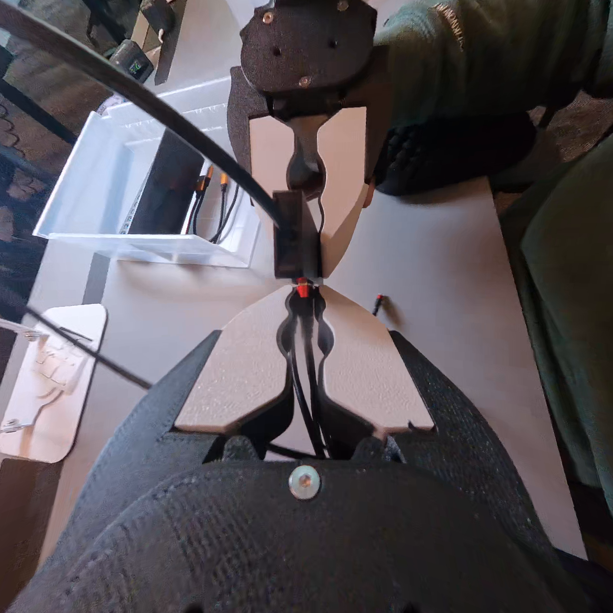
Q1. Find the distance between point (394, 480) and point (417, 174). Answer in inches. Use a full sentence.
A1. Point (417, 174) lies at a distance from point (394, 480) of about 12.4 inches.

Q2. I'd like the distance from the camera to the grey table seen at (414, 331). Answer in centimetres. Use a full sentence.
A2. Seen from the camera, the grey table seen at (414, 331) lies at a depth of 26.0 centimetres.

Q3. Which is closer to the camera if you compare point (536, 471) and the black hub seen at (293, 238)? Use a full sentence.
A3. Between point (536, 471) and the black hub seen at (293, 238), the lens is nearest to the black hub seen at (293, 238).

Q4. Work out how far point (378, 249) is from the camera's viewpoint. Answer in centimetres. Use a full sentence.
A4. From the viewpoint of this photo, point (378, 249) is 29.8 centimetres away.

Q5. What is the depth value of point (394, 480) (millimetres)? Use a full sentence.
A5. The distance from the camera to point (394, 480) is 50 millimetres.

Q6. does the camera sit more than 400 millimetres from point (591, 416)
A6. No

